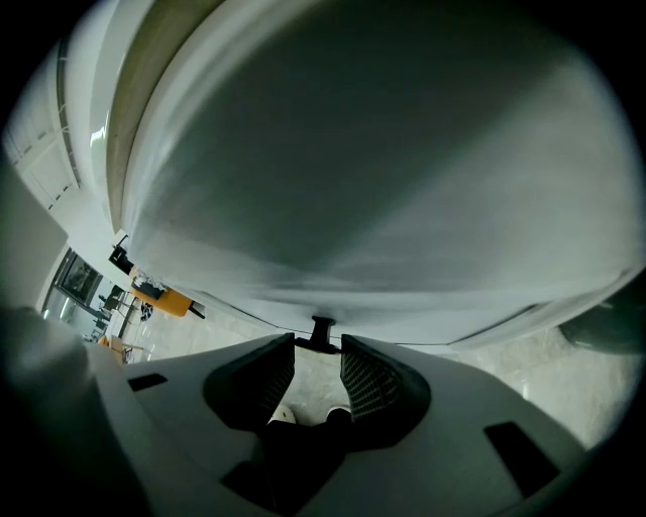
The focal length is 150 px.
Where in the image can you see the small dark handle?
(321, 329)

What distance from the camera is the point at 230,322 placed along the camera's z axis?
33.12 inches

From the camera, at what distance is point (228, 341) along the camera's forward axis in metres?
0.78

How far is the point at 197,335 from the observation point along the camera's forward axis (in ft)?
2.98
